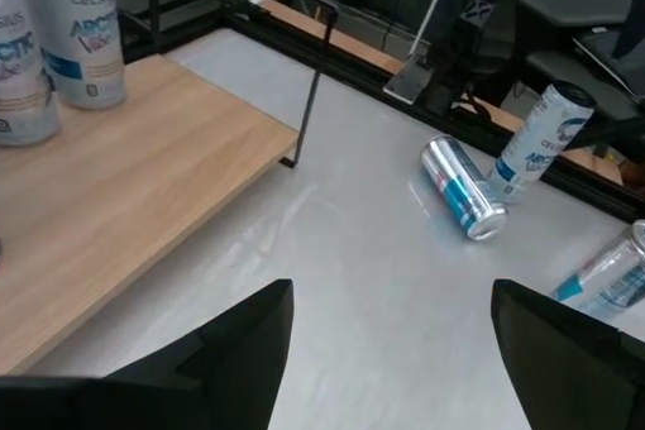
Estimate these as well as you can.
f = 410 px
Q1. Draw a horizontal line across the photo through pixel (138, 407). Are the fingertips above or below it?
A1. Above

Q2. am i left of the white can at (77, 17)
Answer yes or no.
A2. No

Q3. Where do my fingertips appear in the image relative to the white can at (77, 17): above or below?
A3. Below

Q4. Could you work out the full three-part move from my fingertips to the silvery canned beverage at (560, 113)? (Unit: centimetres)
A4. 21.9 centimeters right / 1.8 centimeters up / 37.0 centimeters forward

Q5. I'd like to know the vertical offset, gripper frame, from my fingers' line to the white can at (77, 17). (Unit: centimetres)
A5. 9.8 centimeters up

